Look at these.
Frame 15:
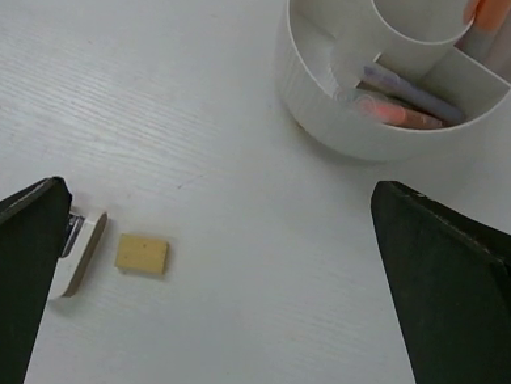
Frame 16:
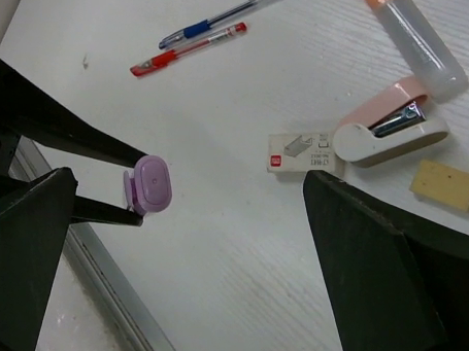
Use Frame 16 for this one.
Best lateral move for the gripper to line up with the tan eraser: right.
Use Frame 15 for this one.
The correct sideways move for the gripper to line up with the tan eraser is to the left.
